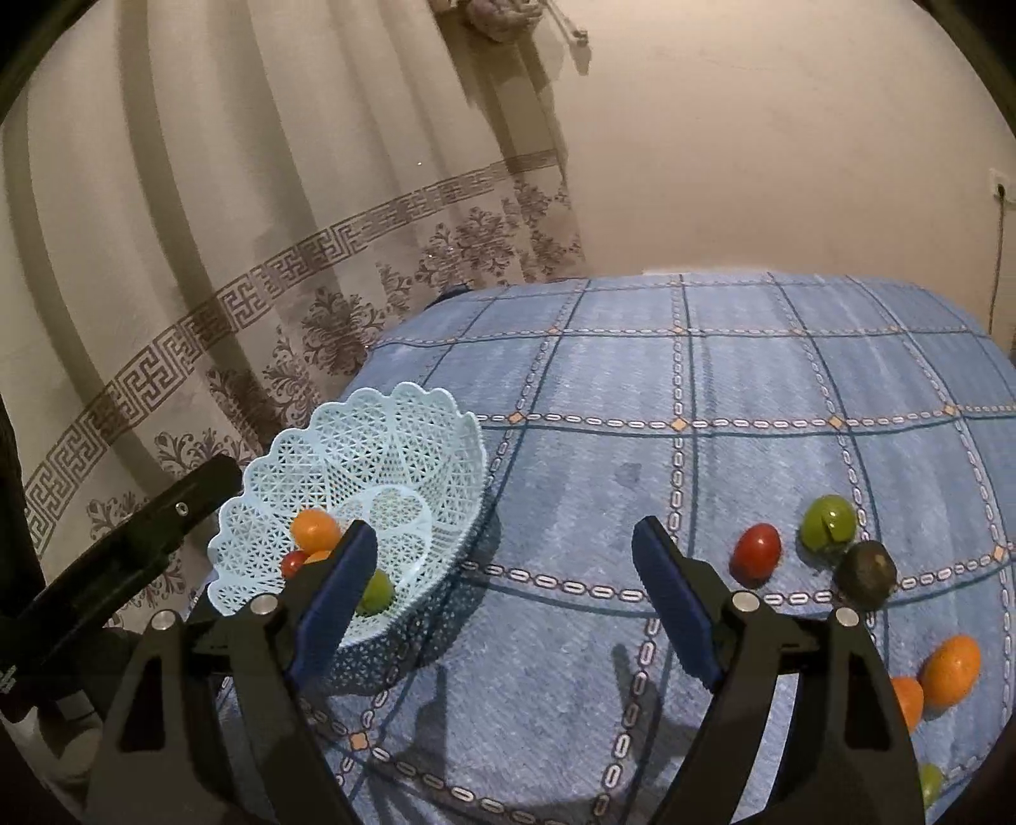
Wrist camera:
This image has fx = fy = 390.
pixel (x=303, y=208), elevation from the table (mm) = 216
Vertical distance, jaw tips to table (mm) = 93
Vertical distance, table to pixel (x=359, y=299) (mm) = 68
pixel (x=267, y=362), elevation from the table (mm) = 88
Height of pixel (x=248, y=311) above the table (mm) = 147
